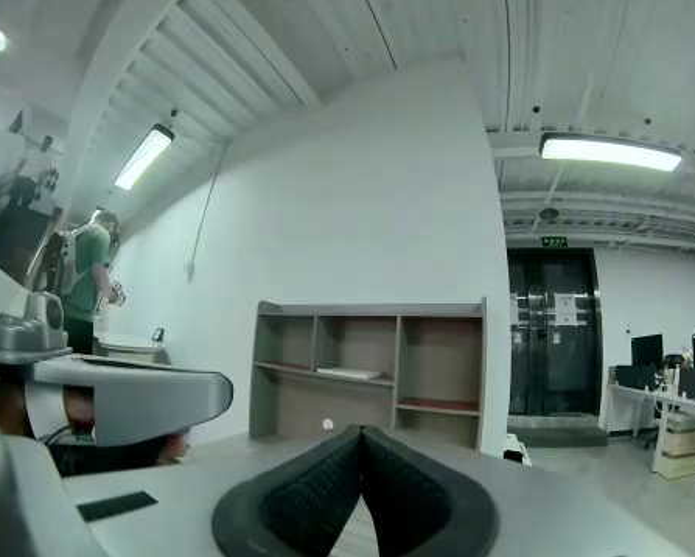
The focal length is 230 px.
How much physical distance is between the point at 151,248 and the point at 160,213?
0.409 meters

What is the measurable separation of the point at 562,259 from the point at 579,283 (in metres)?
0.467

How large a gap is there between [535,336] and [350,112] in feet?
11.860

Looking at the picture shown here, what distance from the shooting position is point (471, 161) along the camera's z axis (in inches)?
34.79

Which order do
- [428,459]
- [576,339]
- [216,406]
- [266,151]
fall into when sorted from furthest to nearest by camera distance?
[576,339], [266,151], [216,406], [428,459]

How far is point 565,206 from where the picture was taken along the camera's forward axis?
1953 millimetres

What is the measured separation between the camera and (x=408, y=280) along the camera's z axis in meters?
0.855

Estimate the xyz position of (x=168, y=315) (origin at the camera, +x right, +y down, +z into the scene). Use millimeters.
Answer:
(-1404, 248, 1596)

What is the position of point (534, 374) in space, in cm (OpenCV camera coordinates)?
(272.6, 132.8, 266.1)

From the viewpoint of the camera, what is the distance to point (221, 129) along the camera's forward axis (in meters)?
1.835

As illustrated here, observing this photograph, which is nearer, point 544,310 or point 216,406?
point 216,406

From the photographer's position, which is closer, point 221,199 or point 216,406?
point 216,406

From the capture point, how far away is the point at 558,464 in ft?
4.919

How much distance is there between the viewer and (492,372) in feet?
2.090

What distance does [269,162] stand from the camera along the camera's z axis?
149.5 cm

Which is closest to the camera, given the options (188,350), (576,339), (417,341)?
(417,341)

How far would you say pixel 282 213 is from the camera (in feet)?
4.161

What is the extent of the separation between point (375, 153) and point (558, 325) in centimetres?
356.7

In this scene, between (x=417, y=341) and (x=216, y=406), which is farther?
(x=417, y=341)

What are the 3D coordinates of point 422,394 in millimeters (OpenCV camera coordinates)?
(253, 391, 713)

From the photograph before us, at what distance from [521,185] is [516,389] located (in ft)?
9.092

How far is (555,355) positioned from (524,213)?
2086mm

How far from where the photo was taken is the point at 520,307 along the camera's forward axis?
3013 millimetres
